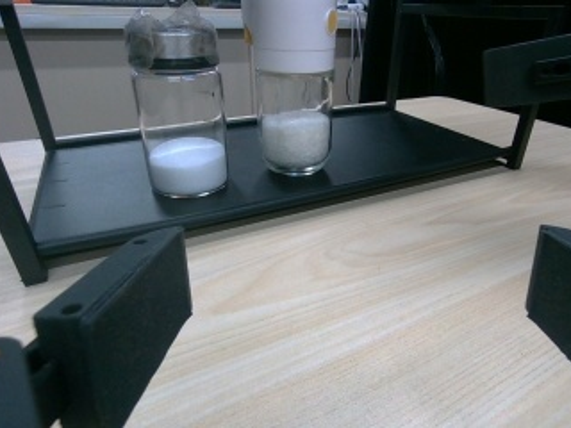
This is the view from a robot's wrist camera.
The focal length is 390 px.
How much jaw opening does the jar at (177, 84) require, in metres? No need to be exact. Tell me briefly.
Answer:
The real width of the jar at (177, 84) is roughly 0.05 metres.
